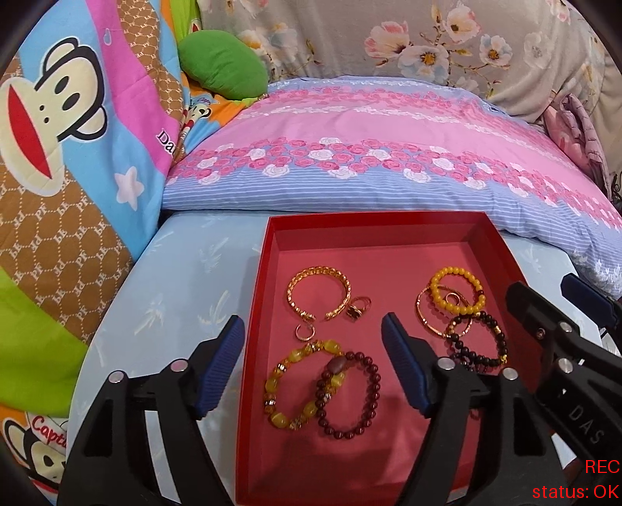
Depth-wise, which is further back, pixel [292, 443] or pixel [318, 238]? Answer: pixel [318, 238]
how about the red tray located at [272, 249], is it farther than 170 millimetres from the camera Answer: yes
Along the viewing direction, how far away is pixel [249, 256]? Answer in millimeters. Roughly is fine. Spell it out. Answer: two hundred sixty-seven millimetres
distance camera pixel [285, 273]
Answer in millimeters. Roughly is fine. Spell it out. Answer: two hundred forty-one millimetres
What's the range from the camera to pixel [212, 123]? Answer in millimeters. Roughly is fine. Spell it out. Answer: four hundred sixty-six millimetres
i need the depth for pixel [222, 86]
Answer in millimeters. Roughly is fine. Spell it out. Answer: five hundred thirty-three millimetres
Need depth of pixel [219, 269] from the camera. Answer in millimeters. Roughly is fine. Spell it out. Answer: two hundred fifty-seven millimetres
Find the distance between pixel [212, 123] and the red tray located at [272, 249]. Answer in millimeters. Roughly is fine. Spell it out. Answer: four hundred twenty-eight millimetres
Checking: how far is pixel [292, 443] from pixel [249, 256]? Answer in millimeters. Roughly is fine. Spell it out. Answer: one hundred ninety-eight millimetres
